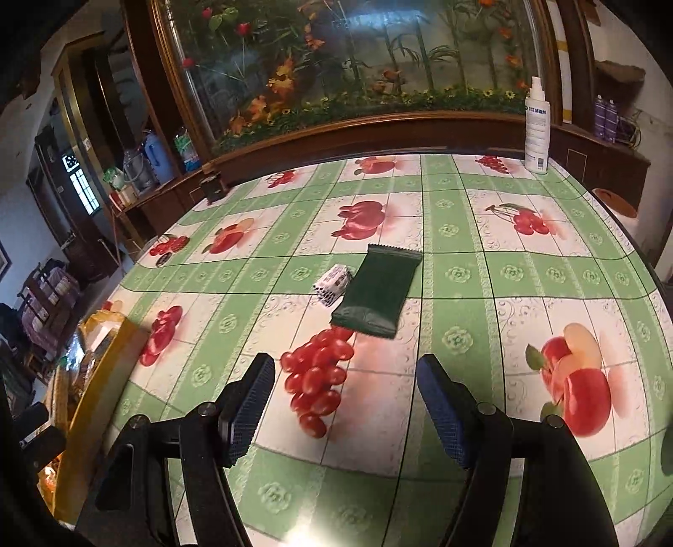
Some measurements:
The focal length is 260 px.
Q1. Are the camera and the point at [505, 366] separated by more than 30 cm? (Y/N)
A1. N

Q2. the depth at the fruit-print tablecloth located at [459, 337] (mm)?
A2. Roughly 170 mm from the viewpoint.

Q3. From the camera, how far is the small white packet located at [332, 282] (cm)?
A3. Roughly 20.9 cm.

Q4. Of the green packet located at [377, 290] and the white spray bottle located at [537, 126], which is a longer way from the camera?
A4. The white spray bottle is further.

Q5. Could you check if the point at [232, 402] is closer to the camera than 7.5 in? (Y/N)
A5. Y

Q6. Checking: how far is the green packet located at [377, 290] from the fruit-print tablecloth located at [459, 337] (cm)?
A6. Around 7.5 cm, point to point.

